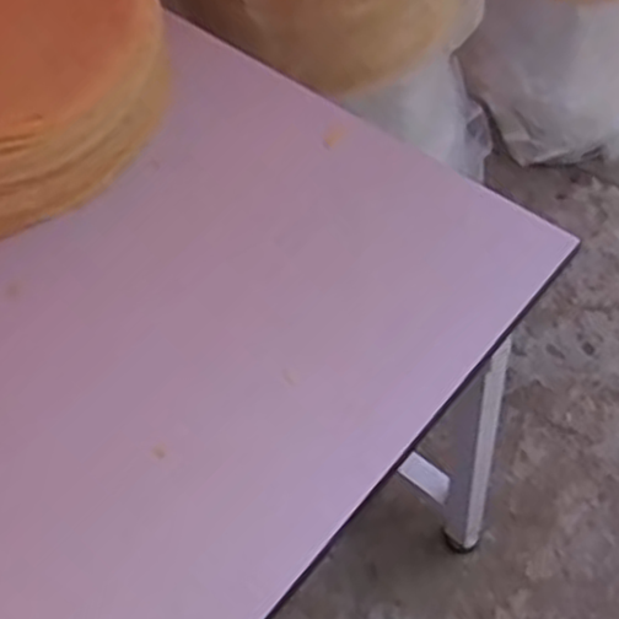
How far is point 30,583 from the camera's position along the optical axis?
2.306ft

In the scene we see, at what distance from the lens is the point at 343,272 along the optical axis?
0.827 metres

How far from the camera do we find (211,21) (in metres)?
1.099

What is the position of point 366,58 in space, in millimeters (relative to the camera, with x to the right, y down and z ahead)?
(74, -314, 1143)

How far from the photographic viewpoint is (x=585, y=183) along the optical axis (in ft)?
5.718

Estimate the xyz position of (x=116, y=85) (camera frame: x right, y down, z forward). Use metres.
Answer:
(-0.169, -0.198, 0.820)

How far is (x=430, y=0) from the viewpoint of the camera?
1100 mm

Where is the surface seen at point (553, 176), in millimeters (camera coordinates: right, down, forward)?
(472, -257, 1728)

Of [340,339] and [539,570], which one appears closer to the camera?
[340,339]

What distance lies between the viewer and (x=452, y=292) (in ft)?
2.624

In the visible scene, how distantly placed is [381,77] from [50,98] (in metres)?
0.514

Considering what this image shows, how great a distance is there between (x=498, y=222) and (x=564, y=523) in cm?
74.4

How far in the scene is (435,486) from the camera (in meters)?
1.324

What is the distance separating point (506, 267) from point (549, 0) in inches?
31.32

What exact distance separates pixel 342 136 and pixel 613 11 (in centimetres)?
79.1

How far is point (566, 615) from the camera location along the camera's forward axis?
4.361 ft

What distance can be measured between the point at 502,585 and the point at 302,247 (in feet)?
2.521

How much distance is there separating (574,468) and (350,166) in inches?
31.31

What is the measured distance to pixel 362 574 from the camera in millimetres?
1383
